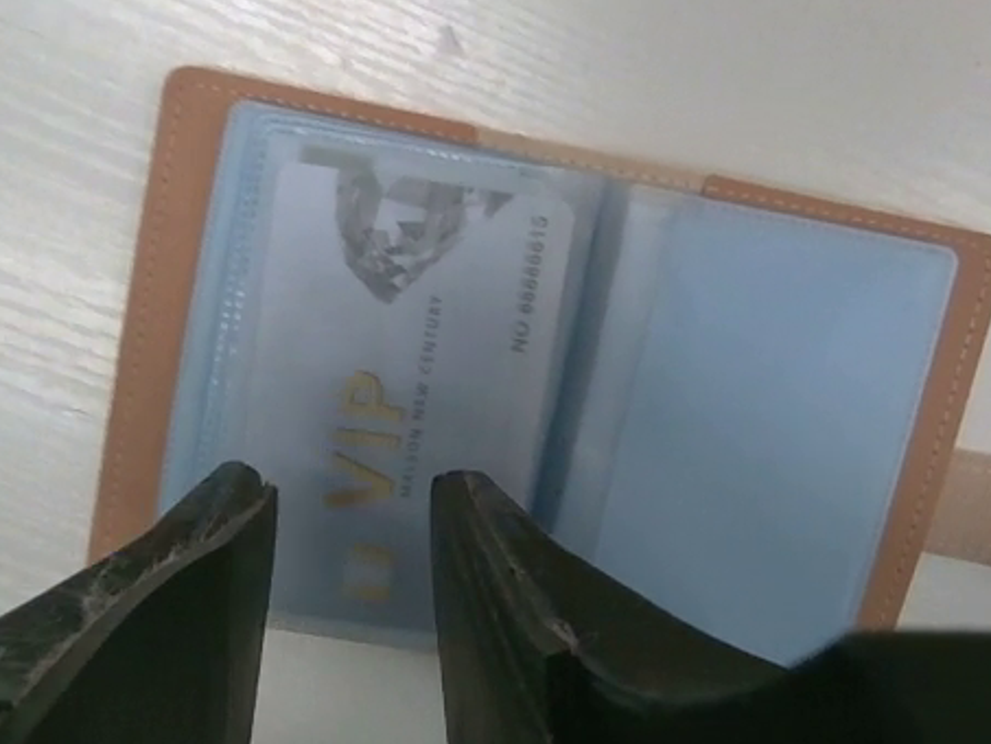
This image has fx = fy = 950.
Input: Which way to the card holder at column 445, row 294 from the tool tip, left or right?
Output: Right.
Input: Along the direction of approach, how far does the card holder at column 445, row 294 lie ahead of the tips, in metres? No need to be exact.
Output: About 0.05 metres.
